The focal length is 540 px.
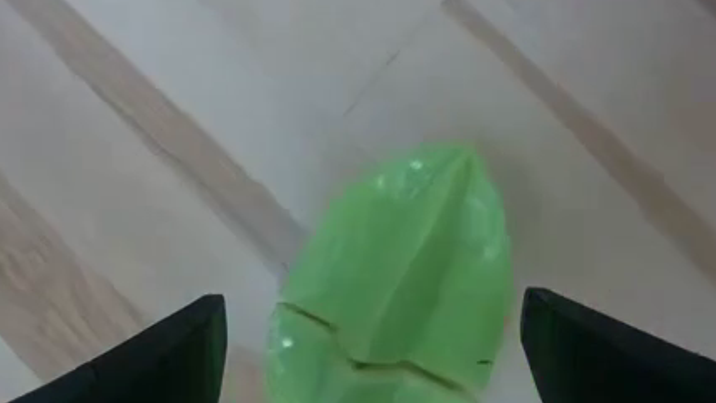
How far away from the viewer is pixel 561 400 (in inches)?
3.66

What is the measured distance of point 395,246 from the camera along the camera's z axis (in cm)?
11.3

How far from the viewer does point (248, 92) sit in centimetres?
15.2

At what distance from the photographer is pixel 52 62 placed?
0.541 ft

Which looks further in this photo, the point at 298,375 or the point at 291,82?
the point at 291,82

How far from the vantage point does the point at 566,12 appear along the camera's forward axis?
134mm

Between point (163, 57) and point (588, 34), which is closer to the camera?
point (588, 34)

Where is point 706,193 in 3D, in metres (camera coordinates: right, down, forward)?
(0.081, -0.002, 0.132)

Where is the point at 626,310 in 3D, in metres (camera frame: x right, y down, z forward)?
(0.066, 0.027, 0.138)

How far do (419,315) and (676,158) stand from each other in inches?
2.89

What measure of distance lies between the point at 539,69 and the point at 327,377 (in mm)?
89

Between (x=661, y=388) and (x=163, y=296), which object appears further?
(x=163, y=296)

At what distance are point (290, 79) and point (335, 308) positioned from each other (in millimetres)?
68

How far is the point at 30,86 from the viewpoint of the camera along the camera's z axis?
16.7cm

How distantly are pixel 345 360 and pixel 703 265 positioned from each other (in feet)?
0.291

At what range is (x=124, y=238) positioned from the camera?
0.542 feet

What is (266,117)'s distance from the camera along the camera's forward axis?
0.152 metres

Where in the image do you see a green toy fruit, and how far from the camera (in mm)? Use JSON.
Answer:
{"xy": [392, 308], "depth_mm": 111}
